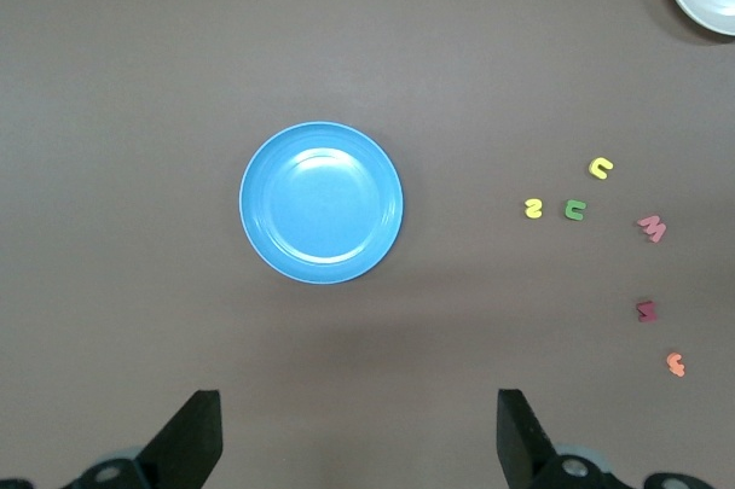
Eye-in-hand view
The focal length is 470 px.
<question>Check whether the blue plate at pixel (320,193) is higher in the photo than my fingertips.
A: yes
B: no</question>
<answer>A</answer>
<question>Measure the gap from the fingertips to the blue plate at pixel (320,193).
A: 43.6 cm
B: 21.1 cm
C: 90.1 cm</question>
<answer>A</answer>
